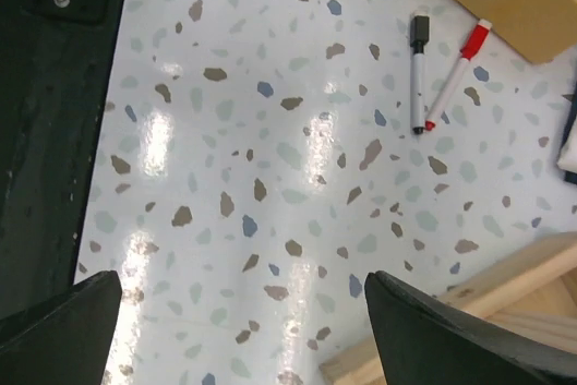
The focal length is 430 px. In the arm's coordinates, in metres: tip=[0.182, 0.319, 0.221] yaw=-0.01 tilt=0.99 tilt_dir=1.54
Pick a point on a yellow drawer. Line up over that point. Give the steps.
Yellow drawer: at (535, 10)
Going straight down, the gripper lands at: (235, 280)
Offset right in the image ≈ 0.240 m
Offset up in the image ≈ 0.216 m
Image right, in the arm's axes = (cos(yaw), sin(yaw)) = (cos(-0.01), sin(-0.01)) = (1.000, -0.010)
Image up, in the arm's axes = (-sin(yaw), cos(yaw)) = (0.010, 1.000)
Move = offset right × image right + offset up × image up = 0.240 × (1.000, -0.010) + 0.216 × (0.010, 1.000) = (0.242, 0.214) m
Goal = tip + move = (0.182, 0.319) + (0.242, 0.214) = (0.424, 0.533) m
Length of the move = √(0.242² + 0.214²) = 0.323 m
Lined up before moving (within 0.02 m)? 0.323 ≥ 0.02, so no
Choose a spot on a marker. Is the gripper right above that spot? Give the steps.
Marker: at (481, 29)
Going straight down, the gripper lands at: (235, 280)
Offset right in the image ≈ 0.216 m
Offset up in the image ≈ 0.219 m
Image right, in the arm's axes = (cos(yaw), sin(yaw)) = (cos(-0.01), sin(-0.01)) = (1.000, -0.010)
Image up, in the arm's axes = (-sin(yaw), cos(yaw)) = (0.010, 1.000)
Move = offset right × image right + offset up × image up = 0.216 × (1.000, -0.010) + 0.219 × (0.010, 1.000) = (0.218, 0.217) m
Goal = tip + move = (0.182, 0.319) + (0.218, 0.217) = (0.400, 0.536) m
Length of the move = √(0.218² + 0.217²) = 0.308 m
Lined up (within 0.02 m)? 0.308 ≥ 0.02, so no
